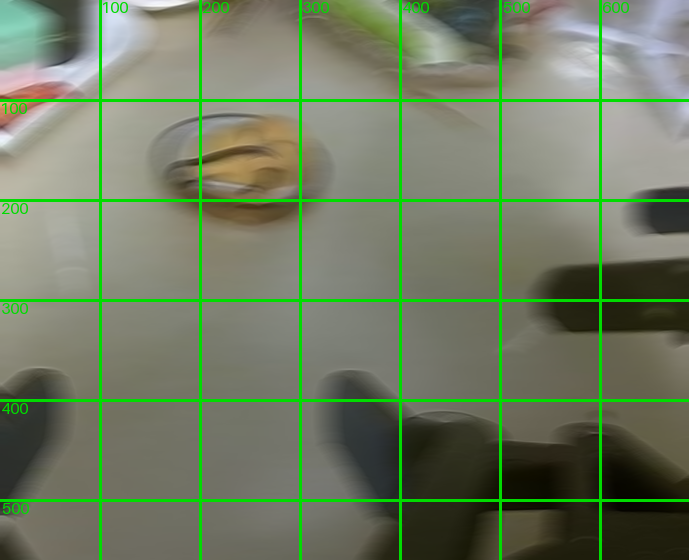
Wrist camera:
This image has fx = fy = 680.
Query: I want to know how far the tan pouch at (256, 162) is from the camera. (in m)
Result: 0.303 m
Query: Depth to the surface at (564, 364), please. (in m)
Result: 0.335 m
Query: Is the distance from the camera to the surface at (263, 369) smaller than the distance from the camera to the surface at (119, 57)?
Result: yes
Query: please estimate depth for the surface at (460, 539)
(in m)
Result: 0.075 m
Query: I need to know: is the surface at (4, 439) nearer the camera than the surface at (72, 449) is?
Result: yes
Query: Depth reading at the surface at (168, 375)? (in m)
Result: 0.279 m
